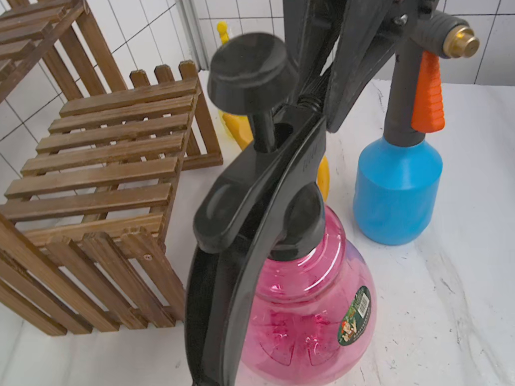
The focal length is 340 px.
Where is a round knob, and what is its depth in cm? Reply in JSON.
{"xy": [253, 74], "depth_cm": 10.7}
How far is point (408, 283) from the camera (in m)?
0.390
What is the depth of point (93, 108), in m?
0.420
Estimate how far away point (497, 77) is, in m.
0.627
